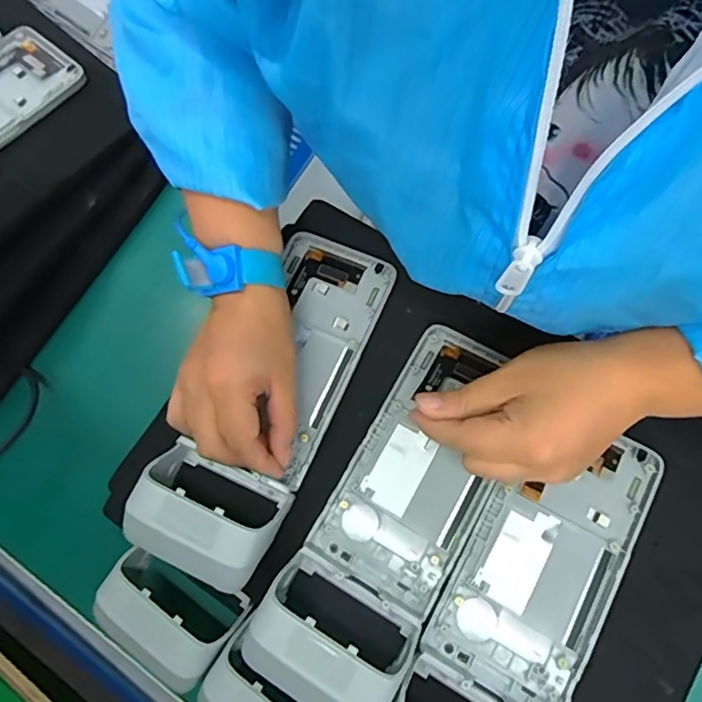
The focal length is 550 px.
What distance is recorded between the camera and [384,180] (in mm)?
236

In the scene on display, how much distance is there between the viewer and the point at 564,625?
0.306 m

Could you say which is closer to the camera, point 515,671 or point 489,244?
point 489,244

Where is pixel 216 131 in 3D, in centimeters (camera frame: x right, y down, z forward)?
(-7.3, -11.9, 29.8)

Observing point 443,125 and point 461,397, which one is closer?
point 443,125

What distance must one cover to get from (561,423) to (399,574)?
13.6 centimetres

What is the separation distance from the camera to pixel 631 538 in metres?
0.312

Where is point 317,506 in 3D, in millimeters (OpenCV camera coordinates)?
(-20, 94, 334)

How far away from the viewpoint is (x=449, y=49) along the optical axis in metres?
0.184

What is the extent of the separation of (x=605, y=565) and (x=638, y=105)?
246 millimetres

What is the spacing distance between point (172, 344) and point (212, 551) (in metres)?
0.222

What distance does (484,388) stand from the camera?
286mm

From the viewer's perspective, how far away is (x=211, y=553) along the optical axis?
0.293 meters

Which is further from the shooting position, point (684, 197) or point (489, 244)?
point (489, 244)

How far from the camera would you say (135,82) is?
0.983ft

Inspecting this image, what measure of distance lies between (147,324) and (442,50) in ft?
1.146

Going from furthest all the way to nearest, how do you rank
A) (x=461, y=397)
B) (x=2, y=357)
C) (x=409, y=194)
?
1. (x=2, y=357)
2. (x=461, y=397)
3. (x=409, y=194)

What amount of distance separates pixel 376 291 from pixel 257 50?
168 mm

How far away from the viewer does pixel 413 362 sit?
1.166ft

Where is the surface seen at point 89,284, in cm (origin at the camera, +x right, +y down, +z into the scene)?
(-20.9, -5.3, 44.0)

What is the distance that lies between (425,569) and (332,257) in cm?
21.0

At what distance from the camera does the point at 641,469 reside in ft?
1.066

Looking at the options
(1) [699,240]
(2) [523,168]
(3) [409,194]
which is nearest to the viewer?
(2) [523,168]
